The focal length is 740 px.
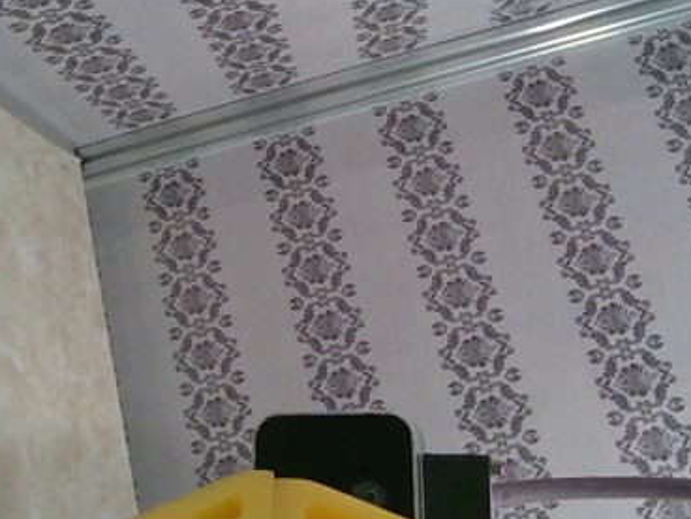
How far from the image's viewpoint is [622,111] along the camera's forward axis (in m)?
0.78

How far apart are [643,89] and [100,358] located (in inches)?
23.60

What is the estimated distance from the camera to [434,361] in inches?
29.42

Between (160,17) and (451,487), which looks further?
(160,17)

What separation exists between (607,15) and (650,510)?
0.48m

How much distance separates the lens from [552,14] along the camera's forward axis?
773 millimetres

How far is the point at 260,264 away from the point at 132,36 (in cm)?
27.2

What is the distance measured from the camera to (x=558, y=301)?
748 millimetres

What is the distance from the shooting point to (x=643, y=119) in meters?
0.77

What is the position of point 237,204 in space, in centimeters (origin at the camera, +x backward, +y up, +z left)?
(-79.5, 6.0, 11.8)

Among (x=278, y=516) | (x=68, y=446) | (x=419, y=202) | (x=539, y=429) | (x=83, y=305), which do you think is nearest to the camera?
(x=278, y=516)

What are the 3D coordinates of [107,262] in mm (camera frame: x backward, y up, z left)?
(-792, -3, 261)

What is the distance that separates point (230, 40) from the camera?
26.21 inches

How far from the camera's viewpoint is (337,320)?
76.3 cm

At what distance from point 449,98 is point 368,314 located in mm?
244

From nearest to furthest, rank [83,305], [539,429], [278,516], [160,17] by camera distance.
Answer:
[278,516], [160,17], [83,305], [539,429]

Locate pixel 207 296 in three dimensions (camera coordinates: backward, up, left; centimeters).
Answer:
(-77.8, -3.9, 14.7)

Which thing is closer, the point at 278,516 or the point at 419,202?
the point at 278,516

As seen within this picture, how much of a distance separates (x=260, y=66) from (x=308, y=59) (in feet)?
0.17

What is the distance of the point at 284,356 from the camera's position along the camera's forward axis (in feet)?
2.50

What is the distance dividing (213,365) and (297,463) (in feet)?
1.95

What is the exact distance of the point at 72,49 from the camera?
1.992 feet

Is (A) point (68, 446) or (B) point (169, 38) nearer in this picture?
(A) point (68, 446)
